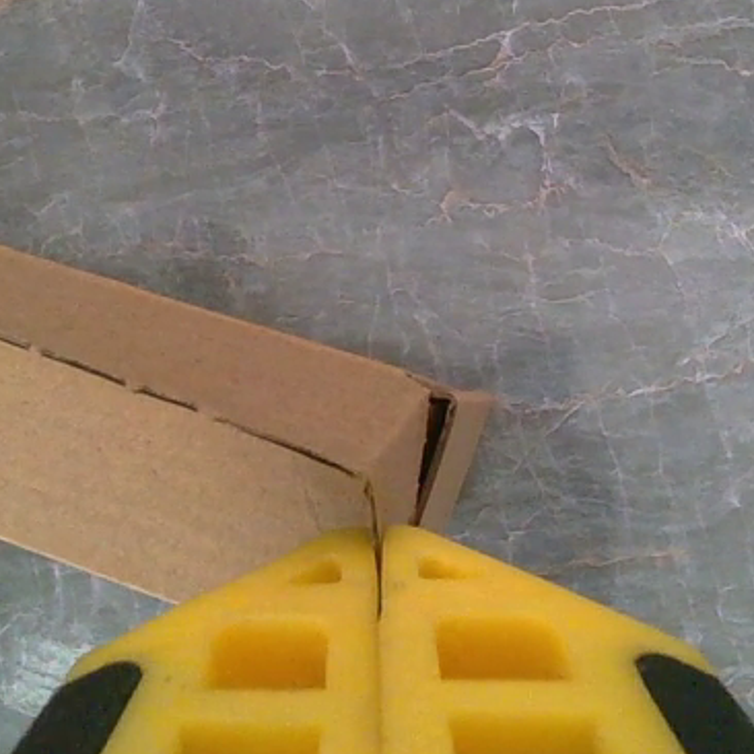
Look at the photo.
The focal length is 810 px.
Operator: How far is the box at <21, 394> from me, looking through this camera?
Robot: 111 millimetres
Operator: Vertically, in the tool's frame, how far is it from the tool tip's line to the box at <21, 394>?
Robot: 7 millimetres up
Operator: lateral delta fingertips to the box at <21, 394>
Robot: 50 millimetres left
